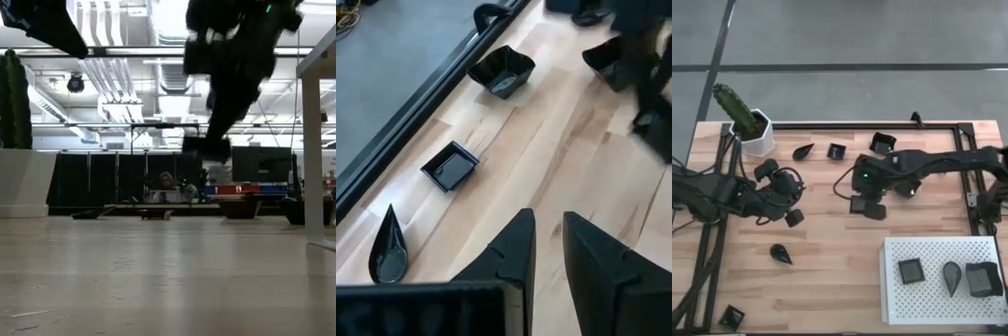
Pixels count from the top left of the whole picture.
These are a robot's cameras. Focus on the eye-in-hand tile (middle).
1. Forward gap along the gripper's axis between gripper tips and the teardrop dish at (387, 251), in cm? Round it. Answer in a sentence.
Along the tool axis, the teardrop dish at (387, 251) sits beyond the tool tip by 21 cm.
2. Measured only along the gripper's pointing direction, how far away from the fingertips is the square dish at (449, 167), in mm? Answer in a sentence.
The forward offset of the square dish at (449, 167) from the gripper's fingertips along the gripper's pointing direction is 304 mm.
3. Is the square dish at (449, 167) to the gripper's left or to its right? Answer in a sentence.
Relative to the end effector, the square dish at (449, 167) falls on the left.
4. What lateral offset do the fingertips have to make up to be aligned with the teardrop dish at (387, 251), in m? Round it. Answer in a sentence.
I need to move sideways to line up with the teardrop dish at (387, 251), and the move is 0.18 m left.
